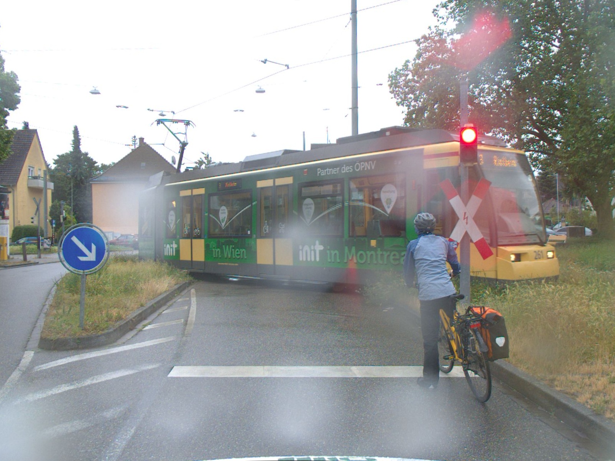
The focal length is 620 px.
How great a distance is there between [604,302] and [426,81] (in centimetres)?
415

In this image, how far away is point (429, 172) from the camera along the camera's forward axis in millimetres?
12116

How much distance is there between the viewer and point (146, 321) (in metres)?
9.88

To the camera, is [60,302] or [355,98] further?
[355,98]

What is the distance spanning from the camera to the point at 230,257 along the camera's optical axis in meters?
17.5

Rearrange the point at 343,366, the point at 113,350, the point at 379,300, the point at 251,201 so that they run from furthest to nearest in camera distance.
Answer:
the point at 251,201, the point at 379,300, the point at 113,350, the point at 343,366

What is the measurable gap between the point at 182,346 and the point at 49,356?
1.77 m

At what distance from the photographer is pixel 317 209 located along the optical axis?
16.0 m

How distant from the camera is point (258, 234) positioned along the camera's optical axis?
54.1 ft

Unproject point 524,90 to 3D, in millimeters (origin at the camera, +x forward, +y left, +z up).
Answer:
(34395, -11950, 7370)

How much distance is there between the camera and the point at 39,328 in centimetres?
824

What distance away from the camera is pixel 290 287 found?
1580 cm

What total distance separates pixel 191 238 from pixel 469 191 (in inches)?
392

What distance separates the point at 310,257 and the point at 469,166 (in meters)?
4.60

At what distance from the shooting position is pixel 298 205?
49.3ft

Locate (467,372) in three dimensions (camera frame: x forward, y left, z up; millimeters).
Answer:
(6364, -1634, -1377)

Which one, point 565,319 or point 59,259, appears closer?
point 565,319

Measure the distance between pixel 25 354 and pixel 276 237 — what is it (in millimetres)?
8449

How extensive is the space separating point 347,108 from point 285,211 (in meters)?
12.0

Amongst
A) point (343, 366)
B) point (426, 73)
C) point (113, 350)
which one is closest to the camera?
point (343, 366)

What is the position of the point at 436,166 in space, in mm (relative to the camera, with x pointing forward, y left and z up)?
(10000, -2076, 987)

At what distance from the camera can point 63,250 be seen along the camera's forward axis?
8.46 metres

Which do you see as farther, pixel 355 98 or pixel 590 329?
pixel 355 98
